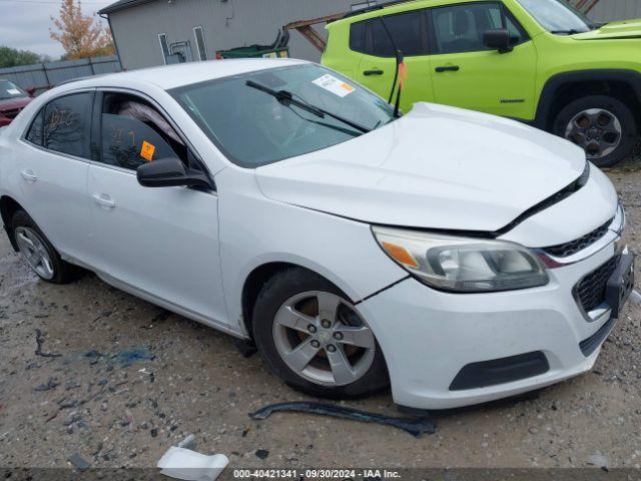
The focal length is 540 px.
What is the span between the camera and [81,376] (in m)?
3.13

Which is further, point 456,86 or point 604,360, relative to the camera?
point 456,86

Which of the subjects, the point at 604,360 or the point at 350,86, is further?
the point at 350,86

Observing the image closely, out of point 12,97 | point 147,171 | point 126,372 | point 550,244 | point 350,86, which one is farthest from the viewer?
point 12,97

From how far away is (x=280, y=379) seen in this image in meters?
2.77

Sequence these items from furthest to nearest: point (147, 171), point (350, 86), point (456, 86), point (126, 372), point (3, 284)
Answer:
point (456, 86)
point (3, 284)
point (350, 86)
point (126, 372)
point (147, 171)

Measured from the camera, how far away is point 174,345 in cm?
332

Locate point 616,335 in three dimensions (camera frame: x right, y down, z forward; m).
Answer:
(1.56, 0.50, 2.82)

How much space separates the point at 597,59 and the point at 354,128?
309 centimetres

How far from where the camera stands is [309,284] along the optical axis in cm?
233

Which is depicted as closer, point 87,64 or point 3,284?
point 3,284

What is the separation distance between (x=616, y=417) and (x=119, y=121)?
3.01 meters

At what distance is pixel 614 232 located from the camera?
235cm

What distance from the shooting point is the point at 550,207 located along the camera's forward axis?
220cm

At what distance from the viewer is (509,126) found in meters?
3.14

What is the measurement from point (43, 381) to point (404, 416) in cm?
211

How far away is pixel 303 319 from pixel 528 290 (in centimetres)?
98

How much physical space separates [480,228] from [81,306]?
3.17 meters

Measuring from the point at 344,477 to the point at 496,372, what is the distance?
0.76 metres

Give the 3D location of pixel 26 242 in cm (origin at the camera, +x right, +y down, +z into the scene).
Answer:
(-241, 1, 439)

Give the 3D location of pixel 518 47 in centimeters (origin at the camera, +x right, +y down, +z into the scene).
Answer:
(194, -189, 525)

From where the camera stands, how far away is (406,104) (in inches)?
238

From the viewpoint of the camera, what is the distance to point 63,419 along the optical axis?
9.14ft
